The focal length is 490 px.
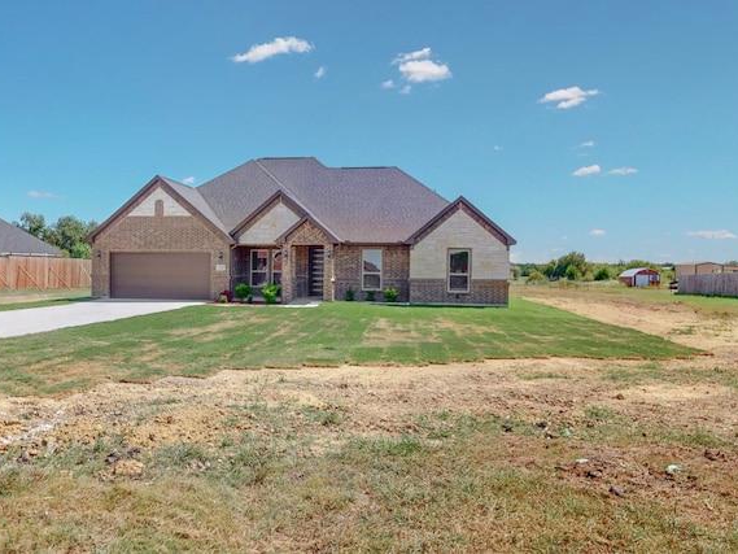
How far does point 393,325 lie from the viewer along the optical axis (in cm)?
1523

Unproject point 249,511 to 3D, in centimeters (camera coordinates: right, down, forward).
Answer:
(-91, 178, 369)

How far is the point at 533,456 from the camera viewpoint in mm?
4913

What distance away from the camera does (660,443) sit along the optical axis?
5362 mm

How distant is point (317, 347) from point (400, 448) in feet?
20.8

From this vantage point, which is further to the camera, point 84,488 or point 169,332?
point 169,332

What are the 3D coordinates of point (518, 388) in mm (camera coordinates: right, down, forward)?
(2343, 1756, 7721)

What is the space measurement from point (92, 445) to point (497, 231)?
1992 centimetres

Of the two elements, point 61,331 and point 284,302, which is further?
point 284,302

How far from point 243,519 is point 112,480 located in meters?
1.36

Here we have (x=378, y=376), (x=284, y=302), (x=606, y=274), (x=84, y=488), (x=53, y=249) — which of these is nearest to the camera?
(x=84, y=488)

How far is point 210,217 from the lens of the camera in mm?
23474

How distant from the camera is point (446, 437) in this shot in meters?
5.40

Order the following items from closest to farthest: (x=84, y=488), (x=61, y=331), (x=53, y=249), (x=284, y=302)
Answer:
(x=84, y=488) < (x=61, y=331) < (x=284, y=302) < (x=53, y=249)

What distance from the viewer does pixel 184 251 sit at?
22750 millimetres

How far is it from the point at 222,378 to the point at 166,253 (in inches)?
669

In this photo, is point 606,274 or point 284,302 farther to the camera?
point 606,274

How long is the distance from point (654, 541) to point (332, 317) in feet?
45.3

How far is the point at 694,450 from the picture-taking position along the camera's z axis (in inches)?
203

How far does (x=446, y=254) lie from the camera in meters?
22.8

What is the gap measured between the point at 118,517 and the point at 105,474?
98 cm

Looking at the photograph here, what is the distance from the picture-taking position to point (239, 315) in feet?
55.2

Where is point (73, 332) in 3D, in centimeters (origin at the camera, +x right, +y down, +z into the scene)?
(-754, 142, 1229)
